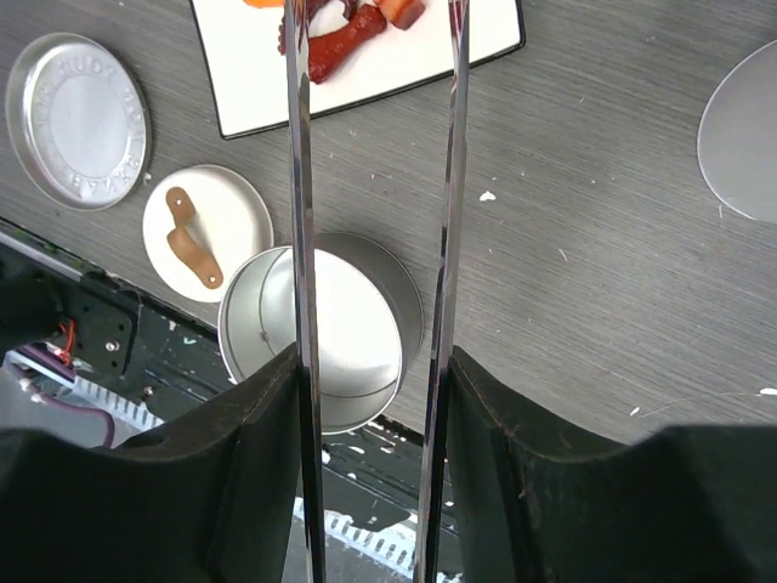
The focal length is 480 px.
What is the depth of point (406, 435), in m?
0.39
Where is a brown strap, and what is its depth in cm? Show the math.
Pixel: (192, 255)
Endpoints: (167, 193), (208, 288)
Span in the image = √((208 − 167)² + (288 − 193)²) = 103 px
Physical span ≈ 7.8 cm
Distance from the camera = focal length × physical span ÷ span in the image = 480 × 7.8 ÷ 103 = 36.3 cm
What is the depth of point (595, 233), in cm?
31.5
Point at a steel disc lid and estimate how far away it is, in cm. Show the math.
Pixel: (79, 124)
Endpoints: (36, 40), (116, 201)
Span in the image = √((116 − 36)² + (201 − 40)²) = 180 px
Physical span ≈ 14.1 cm
Distance from the camera = focal length × physical span ÷ span in the image = 480 × 14.1 ÷ 180 = 37.6 cm
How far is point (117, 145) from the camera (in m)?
0.39
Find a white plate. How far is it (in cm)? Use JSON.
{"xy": [233, 225], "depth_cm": 36.0}
